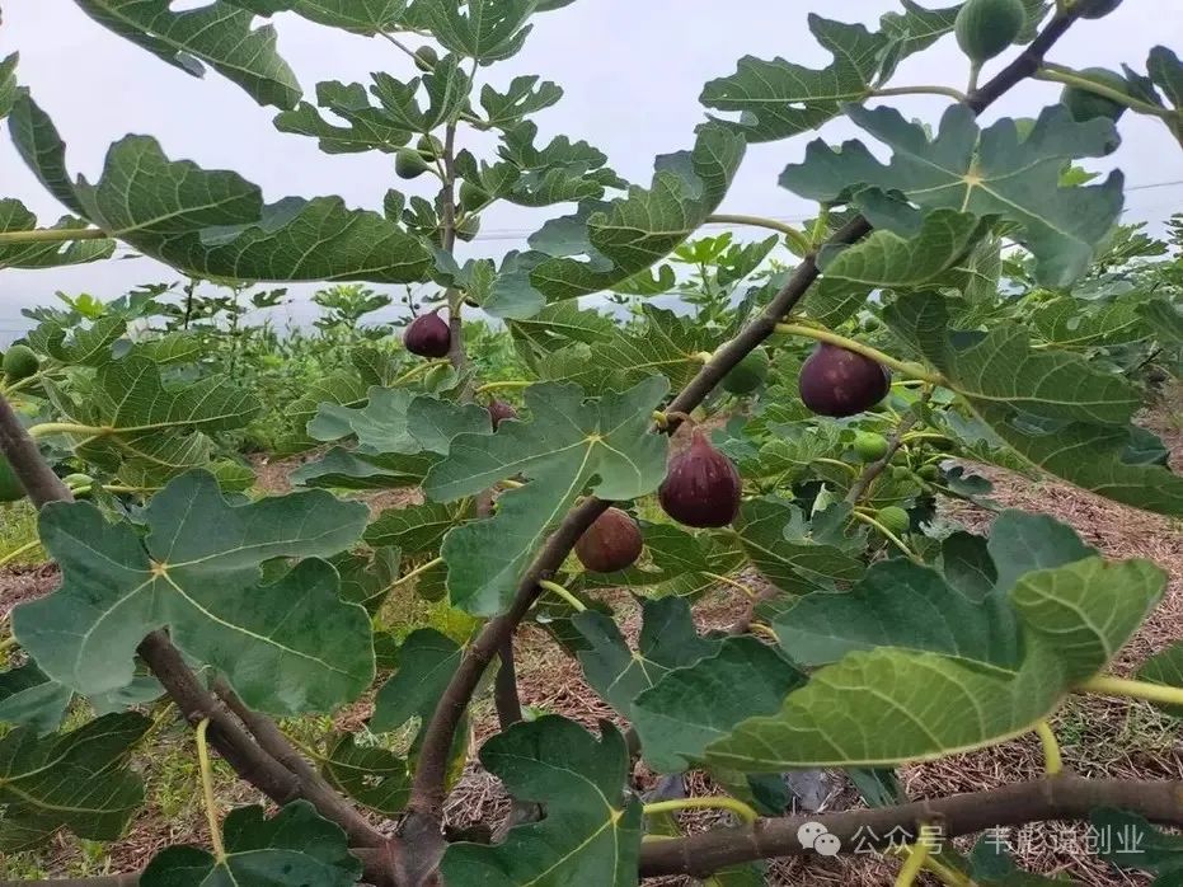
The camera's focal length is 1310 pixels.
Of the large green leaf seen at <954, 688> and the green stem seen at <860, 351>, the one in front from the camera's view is the large green leaf.
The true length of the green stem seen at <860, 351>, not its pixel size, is 10 centimetres.
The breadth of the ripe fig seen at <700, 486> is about 5 centimetres.
